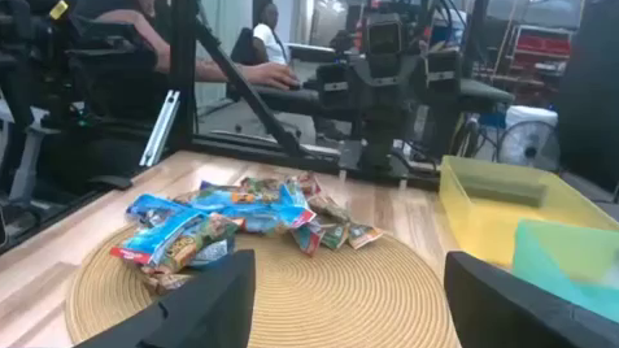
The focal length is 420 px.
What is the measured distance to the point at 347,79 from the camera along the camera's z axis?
1.991ft

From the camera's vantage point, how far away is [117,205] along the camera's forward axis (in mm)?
521

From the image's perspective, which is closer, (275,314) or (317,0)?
(275,314)

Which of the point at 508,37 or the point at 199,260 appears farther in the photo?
the point at 508,37

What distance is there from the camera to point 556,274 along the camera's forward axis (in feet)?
1.374

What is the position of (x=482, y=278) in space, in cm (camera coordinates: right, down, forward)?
(3.6, 2.2, 8.7)

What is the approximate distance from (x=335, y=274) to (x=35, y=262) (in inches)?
11.37

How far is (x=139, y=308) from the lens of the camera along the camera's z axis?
344 millimetres

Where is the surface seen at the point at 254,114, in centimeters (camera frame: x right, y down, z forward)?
(-10.0, -10.8, 78.5)

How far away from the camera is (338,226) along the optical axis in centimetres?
50.8

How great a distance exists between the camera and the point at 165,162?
0.700 meters

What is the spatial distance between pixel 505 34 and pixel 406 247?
5.146 meters

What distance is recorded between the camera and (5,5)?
1.705 feet

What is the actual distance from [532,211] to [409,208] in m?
0.228

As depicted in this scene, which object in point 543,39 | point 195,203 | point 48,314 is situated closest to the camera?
point 48,314

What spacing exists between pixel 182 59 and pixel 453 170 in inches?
19.77

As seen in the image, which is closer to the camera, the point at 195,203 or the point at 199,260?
the point at 199,260

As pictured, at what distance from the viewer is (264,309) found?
1.229ft

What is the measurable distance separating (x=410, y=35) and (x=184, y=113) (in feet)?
1.338

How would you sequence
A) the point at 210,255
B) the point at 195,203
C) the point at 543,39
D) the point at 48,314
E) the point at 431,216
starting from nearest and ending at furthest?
the point at 48,314, the point at 210,255, the point at 195,203, the point at 431,216, the point at 543,39

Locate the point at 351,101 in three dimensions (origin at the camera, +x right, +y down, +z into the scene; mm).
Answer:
(61, -104, 619)

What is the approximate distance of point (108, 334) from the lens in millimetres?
61

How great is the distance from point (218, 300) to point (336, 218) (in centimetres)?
45.3
